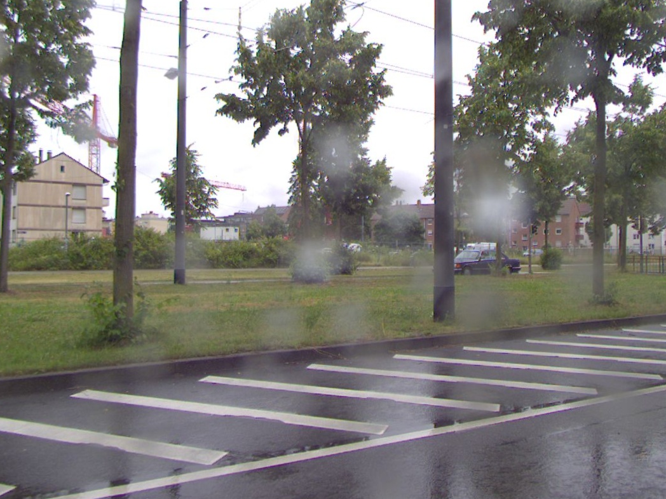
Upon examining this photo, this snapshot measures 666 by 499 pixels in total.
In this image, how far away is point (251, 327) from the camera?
27.7 feet

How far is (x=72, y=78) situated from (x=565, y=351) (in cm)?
1468

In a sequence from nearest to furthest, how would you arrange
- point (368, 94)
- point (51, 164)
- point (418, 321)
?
point (418, 321)
point (368, 94)
point (51, 164)

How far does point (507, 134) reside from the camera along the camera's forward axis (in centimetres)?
2772

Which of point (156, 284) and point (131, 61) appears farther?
point (156, 284)

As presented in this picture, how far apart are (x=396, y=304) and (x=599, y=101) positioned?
5269mm

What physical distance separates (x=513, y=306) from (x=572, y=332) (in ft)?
5.65

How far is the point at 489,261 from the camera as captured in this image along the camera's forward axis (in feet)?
92.9

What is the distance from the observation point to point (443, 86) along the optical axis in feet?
32.9

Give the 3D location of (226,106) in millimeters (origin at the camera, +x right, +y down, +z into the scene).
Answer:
(-3811, -4913, 22024)

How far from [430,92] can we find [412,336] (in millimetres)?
3826

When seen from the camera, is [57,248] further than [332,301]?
Yes

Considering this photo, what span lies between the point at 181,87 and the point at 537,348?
14833mm

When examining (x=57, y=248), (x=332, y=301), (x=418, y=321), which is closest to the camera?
(x=418, y=321)

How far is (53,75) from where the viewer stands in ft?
53.3

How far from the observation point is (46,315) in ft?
33.6

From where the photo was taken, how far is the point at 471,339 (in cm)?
906

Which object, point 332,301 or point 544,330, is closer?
point 544,330

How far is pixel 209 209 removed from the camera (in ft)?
106

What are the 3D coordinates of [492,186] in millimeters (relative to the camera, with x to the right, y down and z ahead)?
(7023, -2688, 27890)

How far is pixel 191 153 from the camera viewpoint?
32525mm

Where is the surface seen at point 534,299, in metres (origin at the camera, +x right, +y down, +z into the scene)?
(4.49, 1.08, 14.20)

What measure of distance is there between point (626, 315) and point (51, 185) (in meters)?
74.7
